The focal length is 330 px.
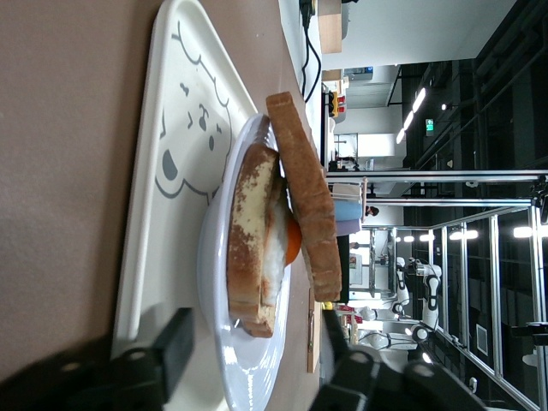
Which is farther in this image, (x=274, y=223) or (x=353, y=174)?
(x=353, y=174)

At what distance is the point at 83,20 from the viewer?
124 millimetres

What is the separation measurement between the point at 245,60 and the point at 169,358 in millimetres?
287

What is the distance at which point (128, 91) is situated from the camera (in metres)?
0.149

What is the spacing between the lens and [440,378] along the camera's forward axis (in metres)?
0.104

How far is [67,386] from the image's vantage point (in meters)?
0.097

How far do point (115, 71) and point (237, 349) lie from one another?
174 mm

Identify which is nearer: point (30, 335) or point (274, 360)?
point (30, 335)

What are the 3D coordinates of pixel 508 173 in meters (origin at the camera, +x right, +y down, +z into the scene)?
(0.911, -0.141, 1.294)

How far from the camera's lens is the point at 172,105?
182mm

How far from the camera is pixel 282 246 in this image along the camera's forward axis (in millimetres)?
203

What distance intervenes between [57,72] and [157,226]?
3.18 inches

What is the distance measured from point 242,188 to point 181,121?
5.6 cm

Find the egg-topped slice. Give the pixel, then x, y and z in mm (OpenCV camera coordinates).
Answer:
[253,231], at (-12, 12, 175)

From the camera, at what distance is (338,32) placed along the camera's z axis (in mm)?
1425

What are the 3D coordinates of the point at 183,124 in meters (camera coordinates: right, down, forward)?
(-0.055, -0.050, 0.196)

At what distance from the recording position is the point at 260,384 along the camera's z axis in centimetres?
23.9

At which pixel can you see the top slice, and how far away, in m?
[303, 214], 0.177 m

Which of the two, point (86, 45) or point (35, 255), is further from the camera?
point (86, 45)
